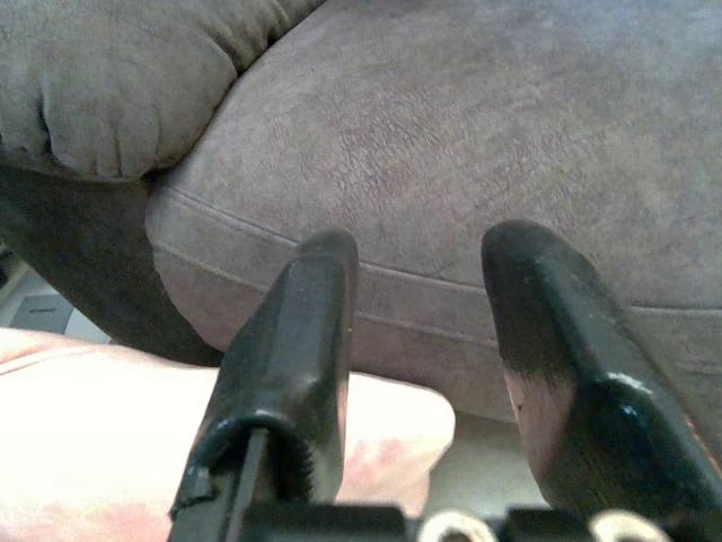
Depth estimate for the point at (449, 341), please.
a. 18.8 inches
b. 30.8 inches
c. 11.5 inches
c
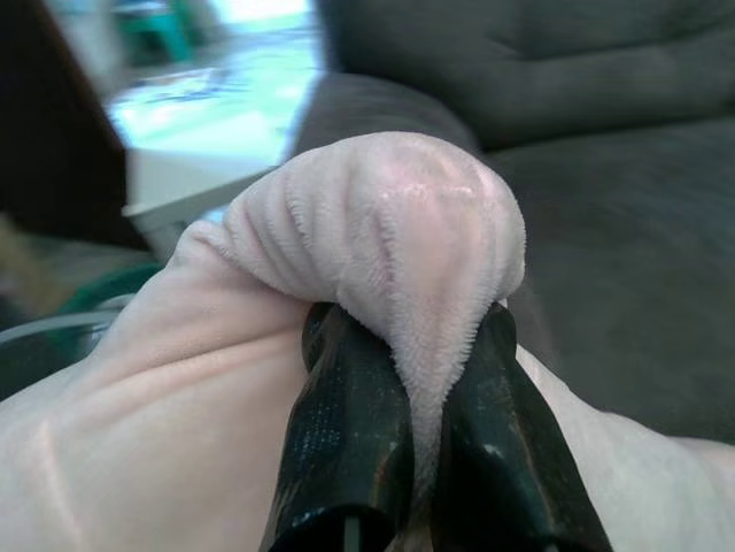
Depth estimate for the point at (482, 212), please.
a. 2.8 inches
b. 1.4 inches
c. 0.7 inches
a
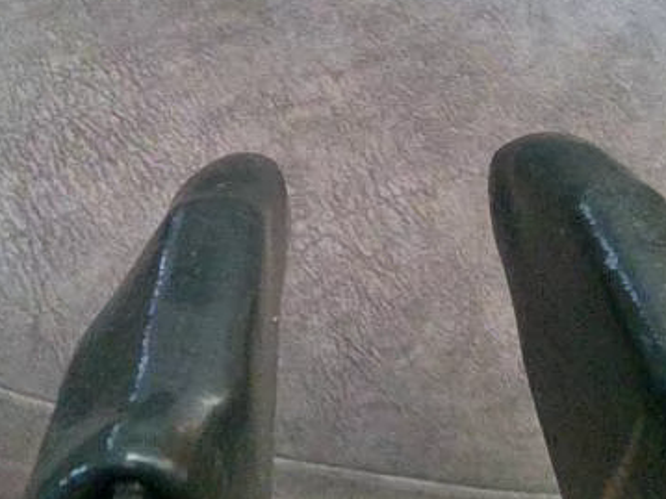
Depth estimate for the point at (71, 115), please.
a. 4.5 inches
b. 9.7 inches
b
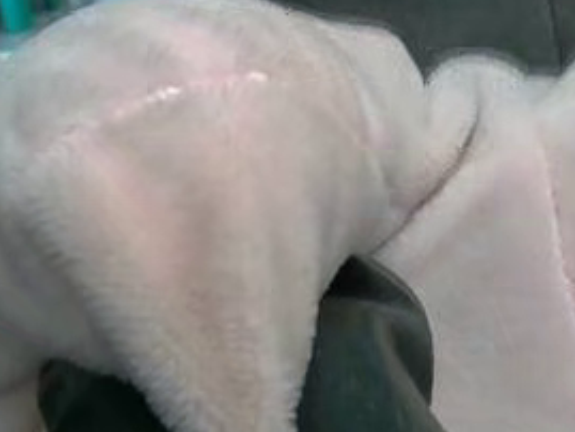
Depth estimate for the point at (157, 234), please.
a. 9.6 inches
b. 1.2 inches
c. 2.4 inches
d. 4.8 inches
c
